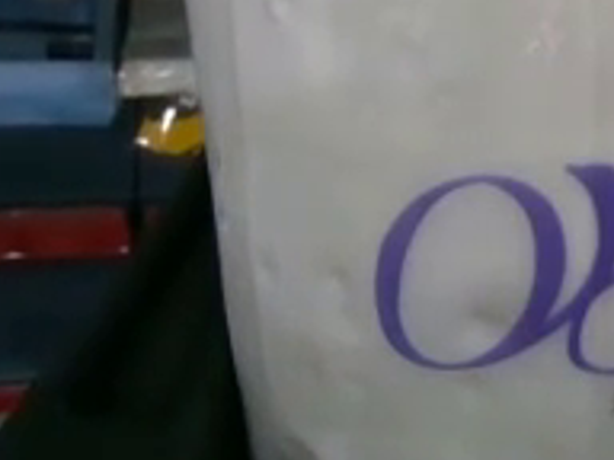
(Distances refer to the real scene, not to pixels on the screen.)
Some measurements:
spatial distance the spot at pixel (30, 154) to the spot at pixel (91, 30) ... 9.4 cm
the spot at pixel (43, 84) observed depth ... 73.1 cm
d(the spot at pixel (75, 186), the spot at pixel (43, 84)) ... 7.2 cm
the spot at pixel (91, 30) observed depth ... 73.5 cm
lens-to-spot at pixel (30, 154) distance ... 75.1 cm
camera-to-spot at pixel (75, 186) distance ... 74.7 cm
